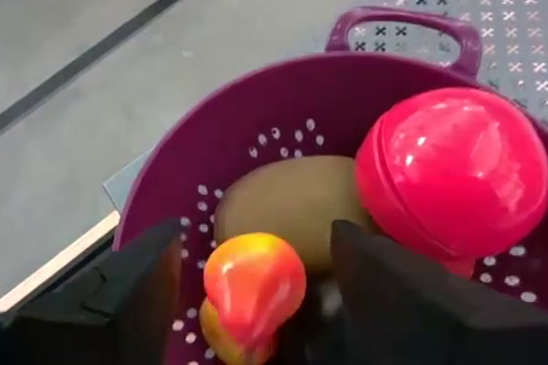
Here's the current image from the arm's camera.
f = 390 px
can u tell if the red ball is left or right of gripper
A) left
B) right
B
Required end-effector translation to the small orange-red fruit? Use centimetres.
left by 0.1 centimetres, down by 1.6 centimetres and back by 0.3 centimetres
